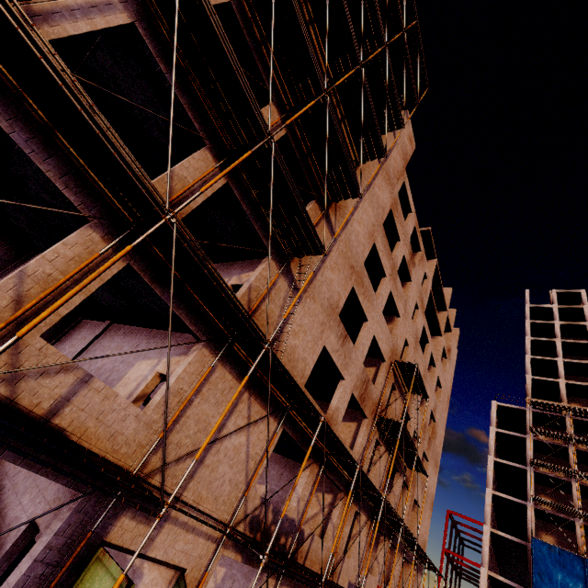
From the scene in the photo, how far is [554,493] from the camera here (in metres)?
36.4

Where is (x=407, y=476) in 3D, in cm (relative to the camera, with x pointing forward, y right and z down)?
(2286, 882, 1418)

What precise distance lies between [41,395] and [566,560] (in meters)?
45.5

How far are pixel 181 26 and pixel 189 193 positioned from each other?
12.5ft

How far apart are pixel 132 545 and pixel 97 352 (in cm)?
760

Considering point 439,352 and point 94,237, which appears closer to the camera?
point 94,237

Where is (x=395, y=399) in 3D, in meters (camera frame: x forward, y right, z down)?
(20.81, 7.19, 7.45)

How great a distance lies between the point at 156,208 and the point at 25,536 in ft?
26.2

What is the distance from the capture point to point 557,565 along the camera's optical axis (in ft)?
93.7

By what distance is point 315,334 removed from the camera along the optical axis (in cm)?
1286

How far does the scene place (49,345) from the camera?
222 inches

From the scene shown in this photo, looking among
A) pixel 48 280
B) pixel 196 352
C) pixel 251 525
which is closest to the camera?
pixel 48 280

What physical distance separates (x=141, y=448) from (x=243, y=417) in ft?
10.6

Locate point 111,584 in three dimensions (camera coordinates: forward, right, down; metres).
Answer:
(5.71, -3.54, 5.65)

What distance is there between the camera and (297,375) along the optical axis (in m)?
11.8

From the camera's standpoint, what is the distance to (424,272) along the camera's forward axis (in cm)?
2747

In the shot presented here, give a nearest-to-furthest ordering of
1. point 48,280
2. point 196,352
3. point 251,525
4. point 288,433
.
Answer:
point 48,280, point 196,352, point 251,525, point 288,433

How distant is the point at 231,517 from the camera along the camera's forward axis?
9148 millimetres

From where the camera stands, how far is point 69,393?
589 centimetres

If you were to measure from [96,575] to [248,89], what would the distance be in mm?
11279

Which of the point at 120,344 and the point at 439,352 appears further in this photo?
the point at 439,352

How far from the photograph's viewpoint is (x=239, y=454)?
939cm

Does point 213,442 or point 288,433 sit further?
point 288,433
